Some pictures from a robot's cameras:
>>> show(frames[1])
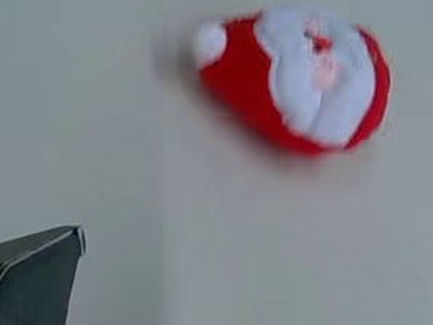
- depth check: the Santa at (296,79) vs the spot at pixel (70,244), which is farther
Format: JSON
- {"result": "Santa at (296,79)"}
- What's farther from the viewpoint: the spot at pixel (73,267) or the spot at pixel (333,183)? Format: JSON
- {"result": "spot at pixel (333,183)"}
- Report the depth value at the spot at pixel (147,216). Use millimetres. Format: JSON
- {"result_mm": 188}
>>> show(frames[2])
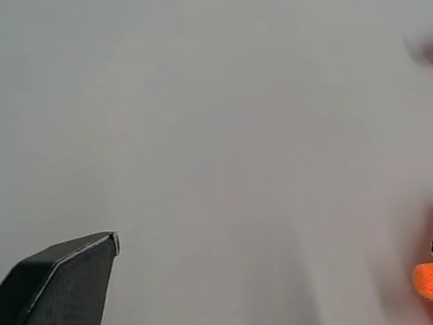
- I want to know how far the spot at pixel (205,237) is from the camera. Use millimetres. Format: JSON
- {"result_mm": 167}
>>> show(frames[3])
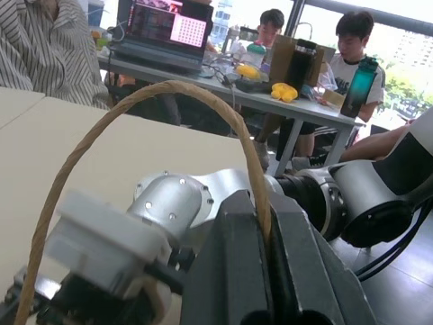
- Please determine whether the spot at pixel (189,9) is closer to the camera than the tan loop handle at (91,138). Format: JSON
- {"result": false}
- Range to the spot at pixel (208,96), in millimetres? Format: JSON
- {"result_mm": 95}
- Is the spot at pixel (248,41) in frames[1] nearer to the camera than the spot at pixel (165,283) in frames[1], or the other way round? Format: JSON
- {"result": "spot at pixel (165,283) in frames[1]"}
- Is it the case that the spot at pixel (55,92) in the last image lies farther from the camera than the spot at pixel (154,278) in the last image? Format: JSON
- {"result": true}
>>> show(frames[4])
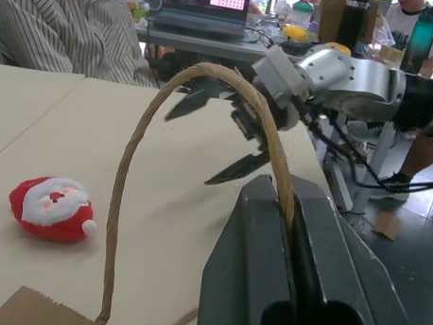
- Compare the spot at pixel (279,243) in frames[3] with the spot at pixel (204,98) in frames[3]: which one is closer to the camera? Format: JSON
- {"result": "spot at pixel (279,243) in frames[3]"}
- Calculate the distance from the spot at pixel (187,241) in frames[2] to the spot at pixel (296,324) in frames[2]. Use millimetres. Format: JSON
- {"result_mm": 49}
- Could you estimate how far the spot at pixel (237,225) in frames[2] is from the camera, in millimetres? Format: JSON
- {"result_mm": 173}
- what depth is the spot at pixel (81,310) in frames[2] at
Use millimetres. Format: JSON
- {"result_mm": 80}
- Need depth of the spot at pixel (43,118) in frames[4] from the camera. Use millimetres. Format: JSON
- {"result_mm": 565}
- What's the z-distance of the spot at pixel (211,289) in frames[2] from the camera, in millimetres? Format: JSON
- {"result_mm": 153}
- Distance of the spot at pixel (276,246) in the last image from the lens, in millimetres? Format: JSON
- {"result_mm": 65}
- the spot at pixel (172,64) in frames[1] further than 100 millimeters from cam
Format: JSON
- {"result": true}
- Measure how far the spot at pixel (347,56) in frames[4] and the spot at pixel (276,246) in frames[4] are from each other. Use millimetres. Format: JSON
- {"result_mm": 371}
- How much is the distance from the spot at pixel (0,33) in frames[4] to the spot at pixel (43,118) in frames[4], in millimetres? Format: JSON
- {"result_mm": 426}
